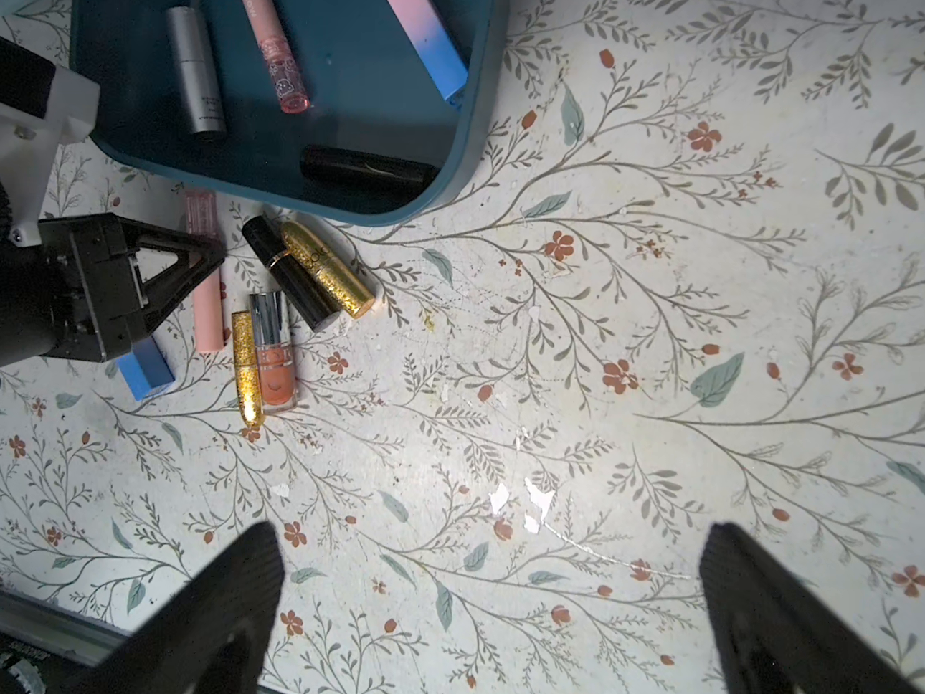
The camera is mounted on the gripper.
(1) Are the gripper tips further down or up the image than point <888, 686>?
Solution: up
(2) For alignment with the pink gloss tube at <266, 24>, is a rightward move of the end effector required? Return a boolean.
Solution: false
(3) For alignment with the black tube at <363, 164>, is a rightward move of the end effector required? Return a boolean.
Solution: false
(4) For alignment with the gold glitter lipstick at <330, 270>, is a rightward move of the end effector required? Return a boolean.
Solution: false
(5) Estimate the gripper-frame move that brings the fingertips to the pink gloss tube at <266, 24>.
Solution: 141 mm left, 85 mm up and 257 mm forward
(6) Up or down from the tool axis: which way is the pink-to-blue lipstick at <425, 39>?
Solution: up
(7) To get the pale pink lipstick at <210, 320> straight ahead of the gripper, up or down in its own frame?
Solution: down
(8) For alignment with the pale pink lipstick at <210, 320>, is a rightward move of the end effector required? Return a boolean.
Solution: false
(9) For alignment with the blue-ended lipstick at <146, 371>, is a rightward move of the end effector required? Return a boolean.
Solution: false
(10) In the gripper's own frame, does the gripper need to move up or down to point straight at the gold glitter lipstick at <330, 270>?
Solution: down
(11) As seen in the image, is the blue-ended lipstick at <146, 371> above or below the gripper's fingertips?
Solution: above
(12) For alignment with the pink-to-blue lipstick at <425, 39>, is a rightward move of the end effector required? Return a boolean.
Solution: false
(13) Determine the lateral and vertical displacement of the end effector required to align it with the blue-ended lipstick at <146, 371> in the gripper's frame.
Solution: 252 mm left and 120 mm down
